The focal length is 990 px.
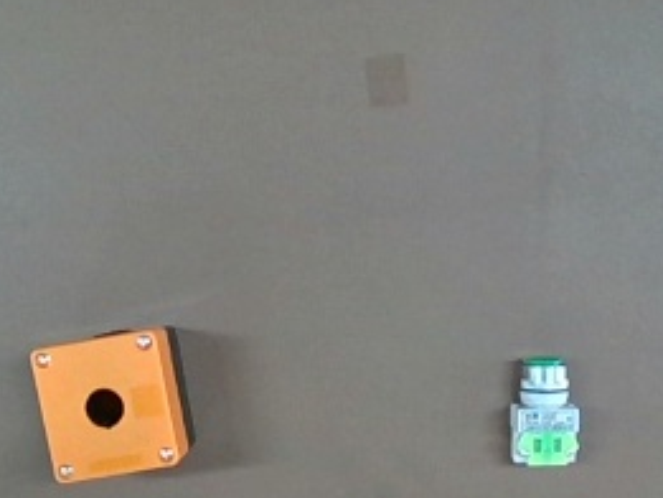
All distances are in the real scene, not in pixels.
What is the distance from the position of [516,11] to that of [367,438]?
271 mm

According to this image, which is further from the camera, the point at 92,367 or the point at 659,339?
the point at 659,339

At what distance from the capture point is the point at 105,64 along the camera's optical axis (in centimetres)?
60.9

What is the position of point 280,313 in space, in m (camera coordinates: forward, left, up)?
(0.604, 0.031, -0.041)

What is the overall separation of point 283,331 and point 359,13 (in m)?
0.194

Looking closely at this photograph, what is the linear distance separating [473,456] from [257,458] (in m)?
0.134

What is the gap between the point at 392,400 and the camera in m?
0.602

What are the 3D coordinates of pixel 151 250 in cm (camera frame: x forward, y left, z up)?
(60.6, 10.9, -0.2)

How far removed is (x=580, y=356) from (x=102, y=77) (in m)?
0.334

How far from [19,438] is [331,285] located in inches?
8.51

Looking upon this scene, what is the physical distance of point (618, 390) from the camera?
59.9 centimetres

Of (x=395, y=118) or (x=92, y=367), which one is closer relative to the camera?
(x=92, y=367)

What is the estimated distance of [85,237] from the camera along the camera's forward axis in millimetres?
607

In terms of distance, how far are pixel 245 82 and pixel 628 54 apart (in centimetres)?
22.9

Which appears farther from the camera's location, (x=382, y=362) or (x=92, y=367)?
(x=382, y=362)

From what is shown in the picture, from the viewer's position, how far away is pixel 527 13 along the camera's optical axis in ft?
1.985

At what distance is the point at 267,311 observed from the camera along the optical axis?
1.983 feet

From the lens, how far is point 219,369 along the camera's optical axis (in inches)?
23.79

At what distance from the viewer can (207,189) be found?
0.606 m

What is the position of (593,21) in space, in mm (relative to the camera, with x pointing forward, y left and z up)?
(604, -156, 133)

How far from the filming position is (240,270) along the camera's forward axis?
23.82 inches
